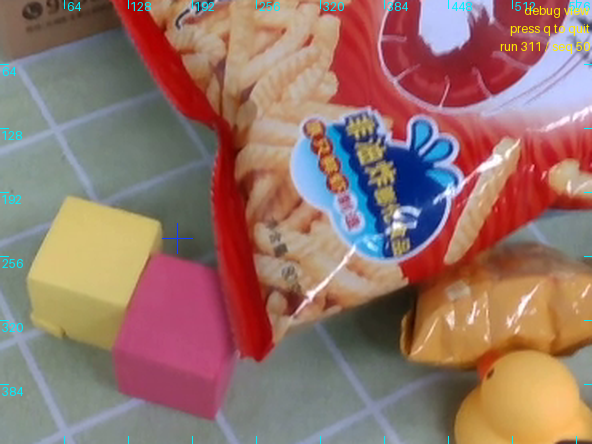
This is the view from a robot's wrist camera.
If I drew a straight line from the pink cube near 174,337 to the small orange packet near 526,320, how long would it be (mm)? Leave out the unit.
117
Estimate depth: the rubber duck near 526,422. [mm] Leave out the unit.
312
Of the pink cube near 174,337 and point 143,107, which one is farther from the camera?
point 143,107
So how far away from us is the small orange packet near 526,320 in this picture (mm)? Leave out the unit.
326
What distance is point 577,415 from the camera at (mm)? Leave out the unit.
319
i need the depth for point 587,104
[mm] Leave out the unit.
339
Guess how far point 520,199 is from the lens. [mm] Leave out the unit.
331
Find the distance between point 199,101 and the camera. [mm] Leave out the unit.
348
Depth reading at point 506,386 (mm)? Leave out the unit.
315
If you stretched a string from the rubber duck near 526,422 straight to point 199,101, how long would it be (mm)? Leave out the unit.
157
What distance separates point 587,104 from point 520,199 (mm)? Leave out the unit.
40
